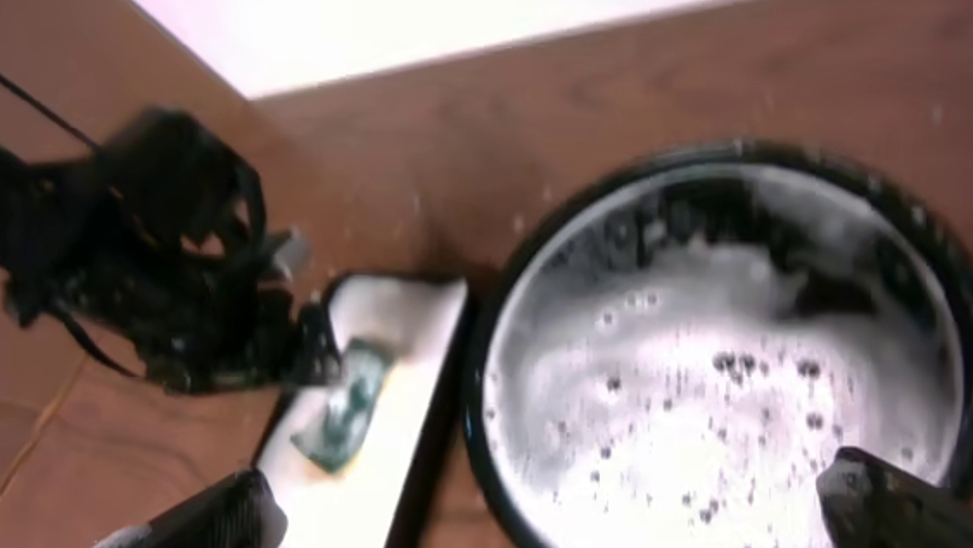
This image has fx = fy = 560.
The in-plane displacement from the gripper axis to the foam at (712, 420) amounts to 118 millimetres right and 159 millimetres down.
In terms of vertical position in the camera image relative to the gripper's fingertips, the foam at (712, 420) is further up.
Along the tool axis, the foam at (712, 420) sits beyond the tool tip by 237 millimetres.
